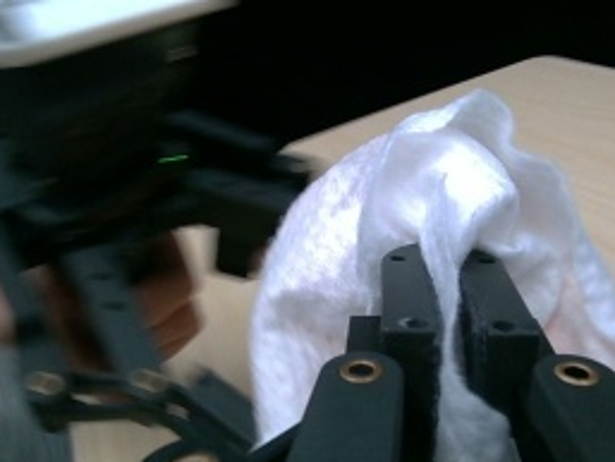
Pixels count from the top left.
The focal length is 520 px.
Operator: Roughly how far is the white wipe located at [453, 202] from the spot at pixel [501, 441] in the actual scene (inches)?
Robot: Approximately 1.6 in
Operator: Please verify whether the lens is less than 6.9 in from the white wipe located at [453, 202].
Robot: Yes
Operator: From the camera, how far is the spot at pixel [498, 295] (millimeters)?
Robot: Approximately 80 mm
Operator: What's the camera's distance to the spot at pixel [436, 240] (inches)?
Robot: Approximately 3.5 in
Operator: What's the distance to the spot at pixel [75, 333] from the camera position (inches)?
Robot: Approximately 6.2 in
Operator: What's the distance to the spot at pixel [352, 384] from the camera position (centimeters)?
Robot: Approximately 6.5 cm
